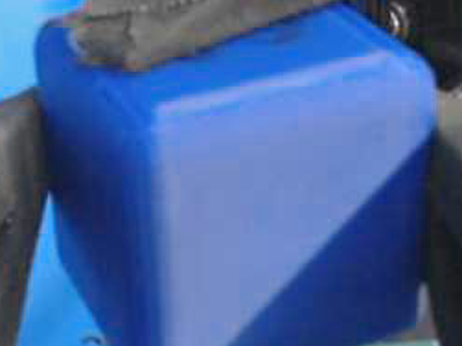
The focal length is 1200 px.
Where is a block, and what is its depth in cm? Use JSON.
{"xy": [242, 221], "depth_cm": 13.5}
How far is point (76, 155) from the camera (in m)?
0.142
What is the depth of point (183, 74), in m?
0.136
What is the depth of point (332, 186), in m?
0.137
